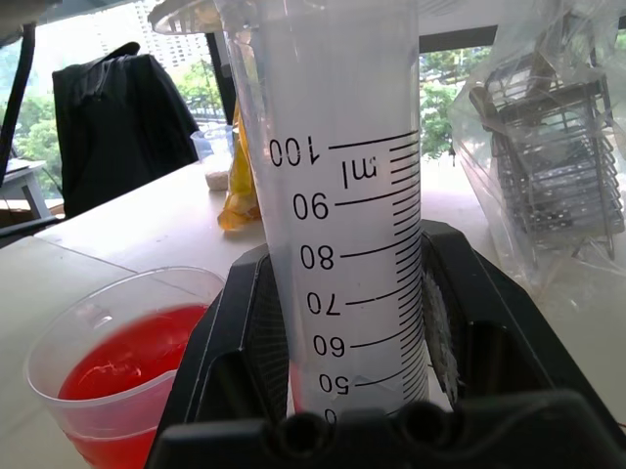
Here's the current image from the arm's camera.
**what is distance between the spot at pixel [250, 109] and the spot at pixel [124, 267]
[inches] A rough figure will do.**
17 in

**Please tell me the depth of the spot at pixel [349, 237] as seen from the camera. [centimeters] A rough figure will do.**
7 cm

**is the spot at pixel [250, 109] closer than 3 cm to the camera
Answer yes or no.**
no

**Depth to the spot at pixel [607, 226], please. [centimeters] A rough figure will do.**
29 cm

